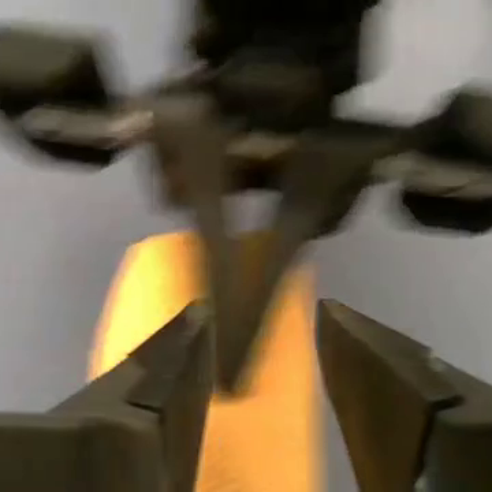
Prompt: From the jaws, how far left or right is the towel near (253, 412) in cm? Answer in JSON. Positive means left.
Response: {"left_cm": 0.1}

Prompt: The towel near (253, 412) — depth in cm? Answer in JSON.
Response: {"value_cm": 12.8}

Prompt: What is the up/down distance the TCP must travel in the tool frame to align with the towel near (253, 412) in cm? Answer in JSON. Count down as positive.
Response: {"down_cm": 3.2}

